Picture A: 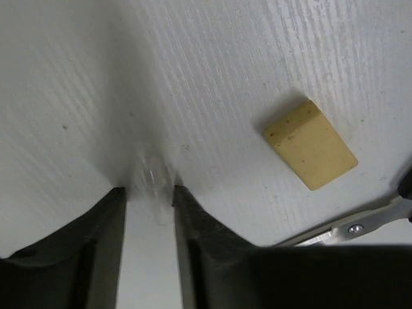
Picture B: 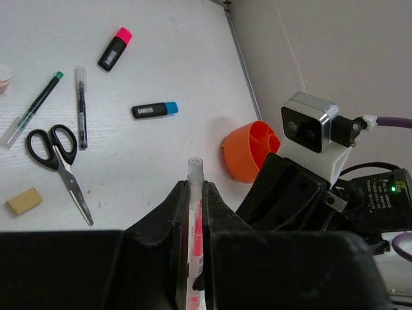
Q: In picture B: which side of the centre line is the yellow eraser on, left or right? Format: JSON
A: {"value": "left"}
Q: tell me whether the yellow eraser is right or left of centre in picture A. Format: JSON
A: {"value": "right"}
